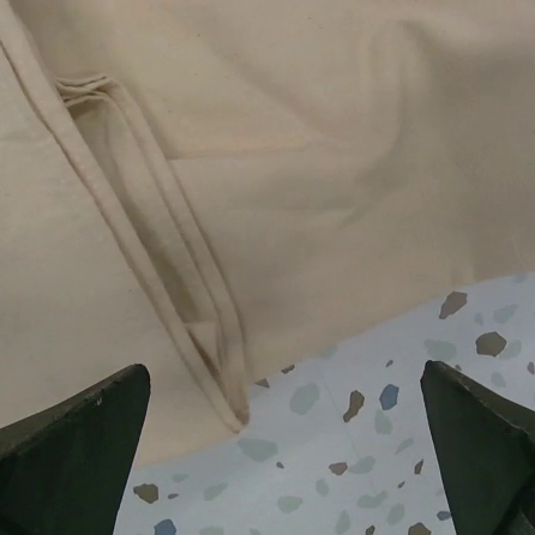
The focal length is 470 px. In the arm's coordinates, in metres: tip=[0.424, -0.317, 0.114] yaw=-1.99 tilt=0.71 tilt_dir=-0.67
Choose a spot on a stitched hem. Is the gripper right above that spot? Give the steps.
Stitched hem: at (200, 254)
Where the gripper would land: (256, 313)
Error right in the image ≈ -0.026 m
Error up in the image ≈ 0.031 m
Image right, in the arm's axes = (cos(yaw), sin(yaw)) = (cos(-1.99), sin(-1.99)) = (-0.407, -0.913)
Image up, in the arm's axes = (-sin(yaw), cos(yaw)) = (0.913, -0.407)
Move = error right × image right + error up × image up = -0.026 × (-0.407, -0.913) + 0.031 × (0.913, -0.407) = (0.039, 0.011) m
Goal = tip + move = (0.424, -0.317) + (0.039, 0.011) = (0.463, -0.306) m
Distance to move = √(0.039² + 0.011²) = 0.041 m
Lined up (within 0.02 m)? 0.041 ≥ 0.02, so no
